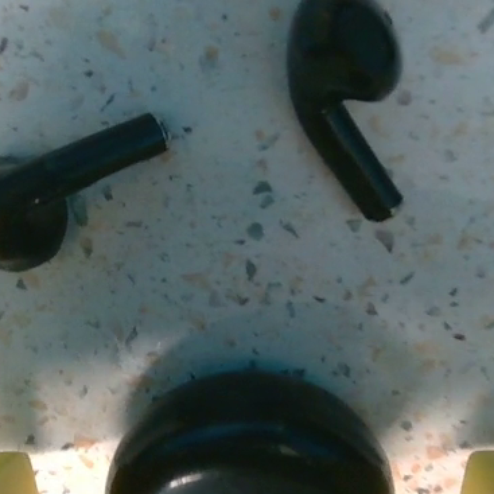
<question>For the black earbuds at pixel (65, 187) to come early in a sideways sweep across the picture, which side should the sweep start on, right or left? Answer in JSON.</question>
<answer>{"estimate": "left"}</answer>
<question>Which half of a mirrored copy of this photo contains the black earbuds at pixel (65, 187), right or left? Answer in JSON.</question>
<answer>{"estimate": "right"}</answer>
